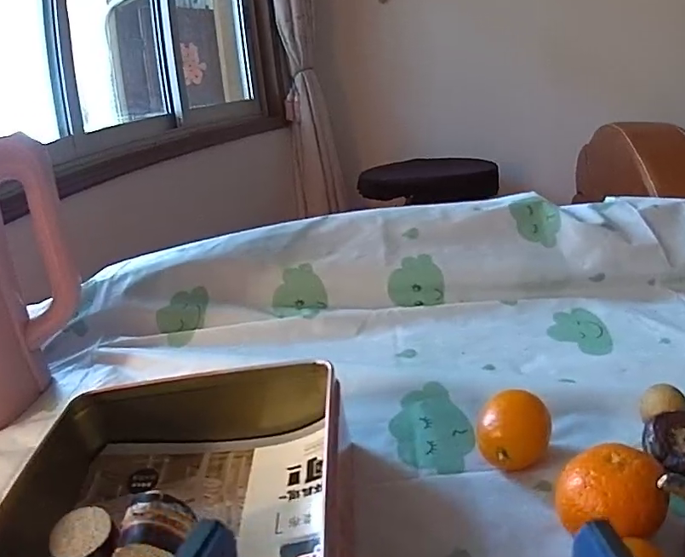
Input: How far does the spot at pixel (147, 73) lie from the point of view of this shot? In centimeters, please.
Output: 168.4
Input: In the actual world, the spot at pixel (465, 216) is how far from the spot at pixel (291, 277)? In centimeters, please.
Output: 15.5
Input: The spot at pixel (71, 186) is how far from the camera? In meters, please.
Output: 1.248
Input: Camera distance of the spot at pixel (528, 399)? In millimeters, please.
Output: 221
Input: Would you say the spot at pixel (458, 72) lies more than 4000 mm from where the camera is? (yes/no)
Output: no
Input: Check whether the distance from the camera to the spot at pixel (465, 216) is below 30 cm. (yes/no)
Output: no
